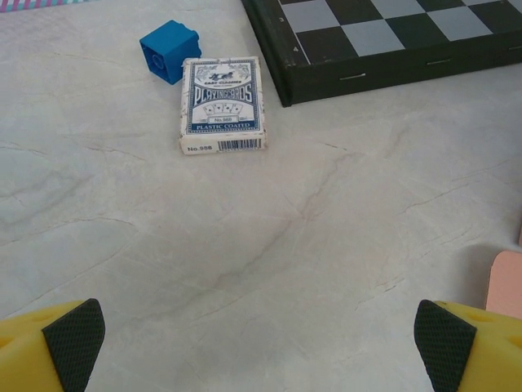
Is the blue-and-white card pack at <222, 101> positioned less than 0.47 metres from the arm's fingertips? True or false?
True.
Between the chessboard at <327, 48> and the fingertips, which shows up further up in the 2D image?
In the 2D image, the chessboard at <327, 48> appears further up.
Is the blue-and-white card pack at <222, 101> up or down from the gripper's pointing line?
Move the gripper up.
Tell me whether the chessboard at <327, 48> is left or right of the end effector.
Confirmed: right.
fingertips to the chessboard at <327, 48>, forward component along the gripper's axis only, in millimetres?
209 millimetres.
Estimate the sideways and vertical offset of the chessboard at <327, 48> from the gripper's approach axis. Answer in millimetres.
Shift 56 millimetres to the right and 67 millimetres up.
